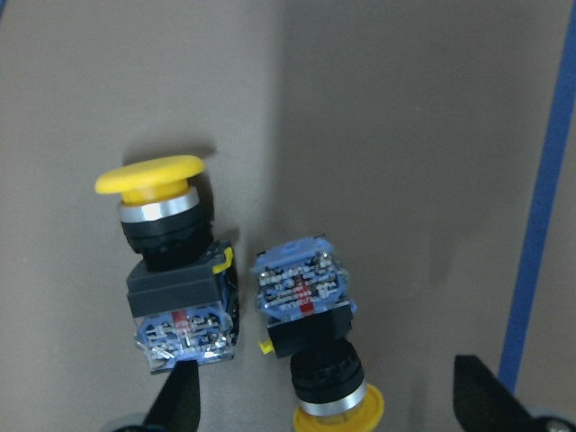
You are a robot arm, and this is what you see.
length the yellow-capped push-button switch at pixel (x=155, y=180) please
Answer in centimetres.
approx. 3.9 cm
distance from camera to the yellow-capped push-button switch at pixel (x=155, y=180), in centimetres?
approx. 15.0 cm
